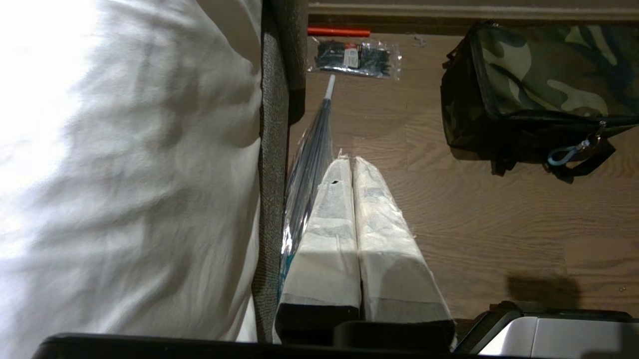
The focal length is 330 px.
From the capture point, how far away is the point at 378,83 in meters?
0.77

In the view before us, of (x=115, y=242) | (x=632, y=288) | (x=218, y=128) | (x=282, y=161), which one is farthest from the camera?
(x=632, y=288)

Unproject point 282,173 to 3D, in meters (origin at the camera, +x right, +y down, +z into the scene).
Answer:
(-0.063, -0.018, 0.547)

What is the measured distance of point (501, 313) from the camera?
40.2 centimetres

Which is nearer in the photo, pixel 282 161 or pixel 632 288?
pixel 282 161

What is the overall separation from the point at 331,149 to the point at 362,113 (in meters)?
0.12

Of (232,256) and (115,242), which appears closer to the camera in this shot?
(115,242)

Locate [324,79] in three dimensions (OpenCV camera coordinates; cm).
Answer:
(1.1, -24.9, 76.8)

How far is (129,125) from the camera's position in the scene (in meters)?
0.14

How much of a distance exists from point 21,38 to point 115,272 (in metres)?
0.10

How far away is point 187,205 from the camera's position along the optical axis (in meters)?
0.18

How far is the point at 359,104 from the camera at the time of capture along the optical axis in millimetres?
753

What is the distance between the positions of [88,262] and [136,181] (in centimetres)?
3.8

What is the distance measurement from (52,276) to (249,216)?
188 mm

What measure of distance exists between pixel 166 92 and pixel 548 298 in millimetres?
749

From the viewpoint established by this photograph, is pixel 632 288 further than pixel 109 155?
Yes

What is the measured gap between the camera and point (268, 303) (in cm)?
42.0

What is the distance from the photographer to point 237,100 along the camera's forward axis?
0.893ft

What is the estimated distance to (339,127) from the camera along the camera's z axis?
739mm

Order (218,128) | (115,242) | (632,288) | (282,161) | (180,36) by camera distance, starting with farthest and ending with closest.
1. (632,288)
2. (282,161)
3. (218,128)
4. (180,36)
5. (115,242)

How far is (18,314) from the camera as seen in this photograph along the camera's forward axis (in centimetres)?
10.4

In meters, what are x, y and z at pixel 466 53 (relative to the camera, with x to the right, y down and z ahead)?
(0.281, -0.250, 0.615)

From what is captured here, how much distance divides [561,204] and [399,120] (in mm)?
385
